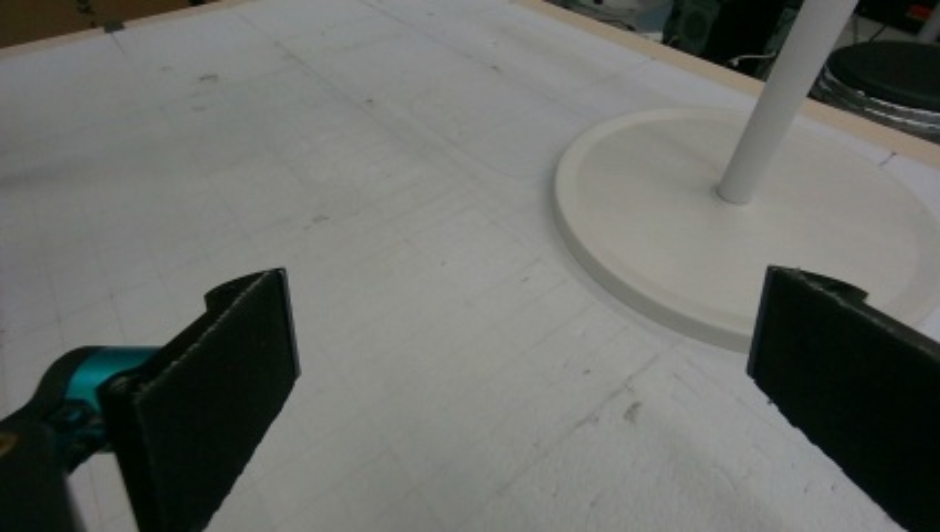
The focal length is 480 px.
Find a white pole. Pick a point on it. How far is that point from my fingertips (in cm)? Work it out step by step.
Where the fingertips would meet: pixel (507, 293), depth ≈ 11.2 cm
White pole: pixel (774, 114), depth ≈ 23.5 cm
Ahead = object depth − fingertip depth = 23.5 − 11.2 = 12.3 cm
Right of the fingertips ≈ 14.2 cm
Down from the fingertips ≈ -8.1 cm
Distance = √(ahead² + right² + down²) = √(12.3² + 14.2² + (-8.1)²) = 20.5 cm
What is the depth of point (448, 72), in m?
0.422
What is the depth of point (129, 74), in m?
0.430
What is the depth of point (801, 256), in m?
0.239
